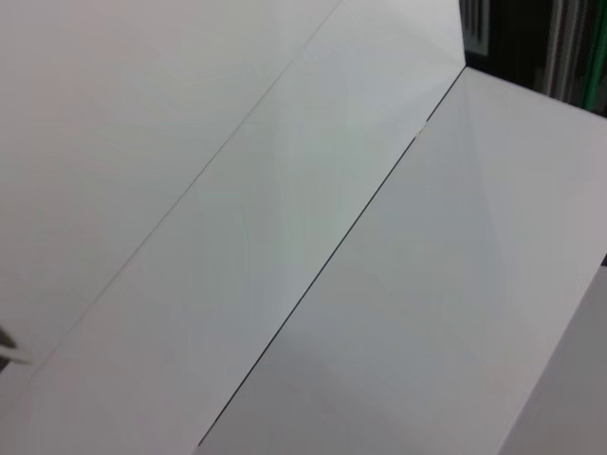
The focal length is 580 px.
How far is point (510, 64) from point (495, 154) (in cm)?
261.5

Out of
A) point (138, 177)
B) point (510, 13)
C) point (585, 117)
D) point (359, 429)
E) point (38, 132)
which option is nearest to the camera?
point (38, 132)

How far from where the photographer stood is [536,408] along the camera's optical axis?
1.408 metres

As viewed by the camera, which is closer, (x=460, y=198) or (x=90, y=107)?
(x=90, y=107)

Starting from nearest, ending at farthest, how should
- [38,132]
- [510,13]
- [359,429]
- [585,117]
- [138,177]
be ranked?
[38,132], [138,177], [359,429], [585,117], [510,13]

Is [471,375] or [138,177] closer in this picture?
[138,177]

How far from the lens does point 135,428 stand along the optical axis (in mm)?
773

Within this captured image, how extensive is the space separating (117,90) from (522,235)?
0.737 m

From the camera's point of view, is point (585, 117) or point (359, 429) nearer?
point (359, 429)

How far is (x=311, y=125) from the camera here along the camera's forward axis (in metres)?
0.838

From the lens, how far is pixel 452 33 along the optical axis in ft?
3.556

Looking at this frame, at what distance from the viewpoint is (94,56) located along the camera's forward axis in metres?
0.527

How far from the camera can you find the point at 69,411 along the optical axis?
0.672m

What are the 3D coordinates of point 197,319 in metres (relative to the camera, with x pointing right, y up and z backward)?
(-0.137, -0.124, -0.795)

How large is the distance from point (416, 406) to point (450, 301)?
18.2 cm

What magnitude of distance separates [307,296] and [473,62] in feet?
9.960

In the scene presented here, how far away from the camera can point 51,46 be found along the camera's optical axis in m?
0.492

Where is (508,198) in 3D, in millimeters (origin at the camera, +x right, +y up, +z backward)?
(380, 57, -1044)

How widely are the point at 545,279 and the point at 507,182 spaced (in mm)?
191

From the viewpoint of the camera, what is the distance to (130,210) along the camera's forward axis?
63.2 cm

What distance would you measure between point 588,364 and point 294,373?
2.864 ft

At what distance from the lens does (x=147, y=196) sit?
2.114ft

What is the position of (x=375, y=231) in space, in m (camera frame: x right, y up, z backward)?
(0.140, -0.003, -1.035)
